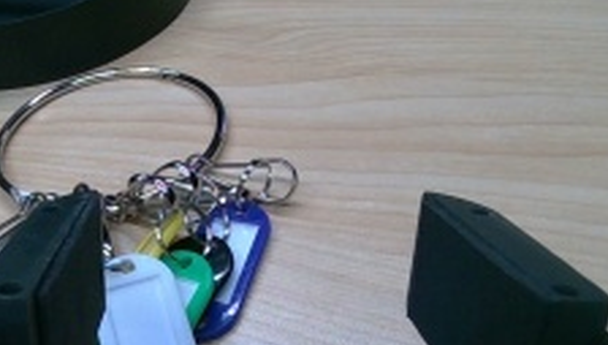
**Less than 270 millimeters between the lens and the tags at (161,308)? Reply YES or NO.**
YES

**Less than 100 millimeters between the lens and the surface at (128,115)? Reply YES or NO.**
NO

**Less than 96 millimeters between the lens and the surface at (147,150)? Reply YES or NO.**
NO

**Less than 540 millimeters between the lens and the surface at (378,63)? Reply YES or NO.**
YES

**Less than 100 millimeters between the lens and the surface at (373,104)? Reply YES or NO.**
NO

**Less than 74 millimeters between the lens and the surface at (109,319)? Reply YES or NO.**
NO

